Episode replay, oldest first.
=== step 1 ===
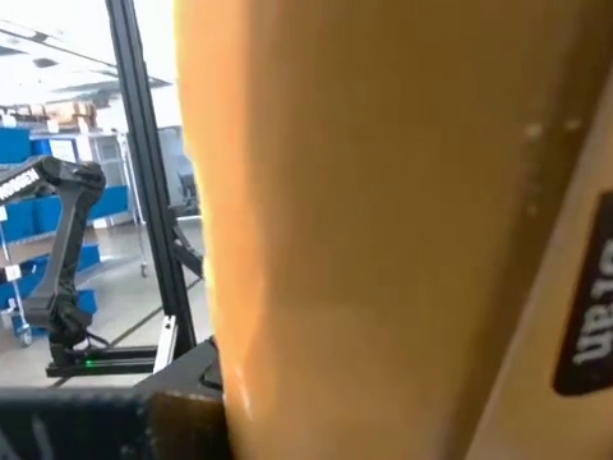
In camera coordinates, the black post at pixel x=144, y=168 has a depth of 0.66 m.
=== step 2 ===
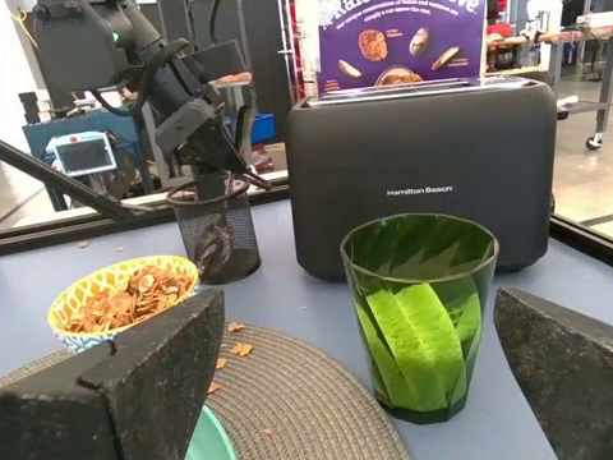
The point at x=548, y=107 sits 0.32 m from the camera.
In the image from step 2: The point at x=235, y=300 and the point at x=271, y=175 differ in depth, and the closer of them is the point at x=235, y=300.
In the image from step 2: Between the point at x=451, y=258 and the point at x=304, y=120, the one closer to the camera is the point at x=451, y=258.
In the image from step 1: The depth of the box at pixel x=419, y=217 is 0.05 m.
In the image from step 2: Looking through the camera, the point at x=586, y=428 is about 0.07 m away.
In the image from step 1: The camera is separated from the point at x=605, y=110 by 0.04 m.
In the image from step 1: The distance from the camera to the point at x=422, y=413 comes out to 0.06 m.
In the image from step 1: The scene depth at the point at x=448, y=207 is 0.05 m.
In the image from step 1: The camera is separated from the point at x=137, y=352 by 0.80 m.
